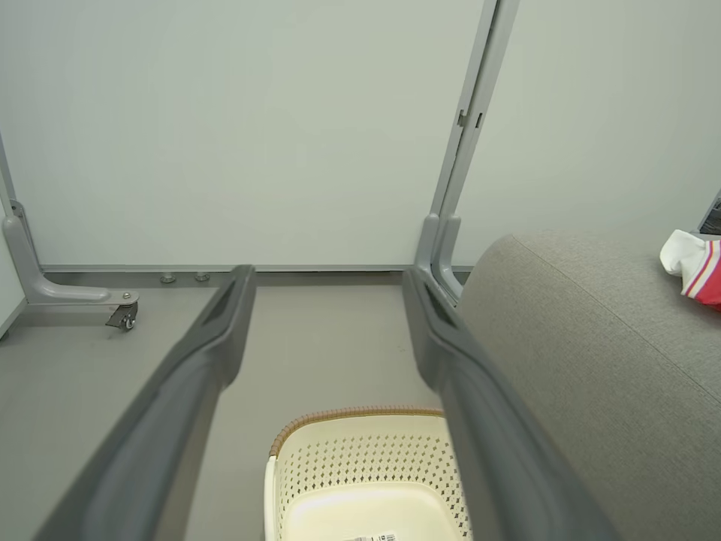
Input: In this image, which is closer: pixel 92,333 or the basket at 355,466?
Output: The basket at 355,466.
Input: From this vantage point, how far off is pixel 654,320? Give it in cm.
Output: 48.4 centimeters.
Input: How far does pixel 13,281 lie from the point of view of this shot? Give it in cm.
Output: 61.3 centimeters.
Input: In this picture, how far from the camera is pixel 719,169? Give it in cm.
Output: 120.2 centimeters.
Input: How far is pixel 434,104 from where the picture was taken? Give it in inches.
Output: 33.3 inches.
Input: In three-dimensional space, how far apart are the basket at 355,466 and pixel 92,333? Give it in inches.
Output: 23.9 inches.
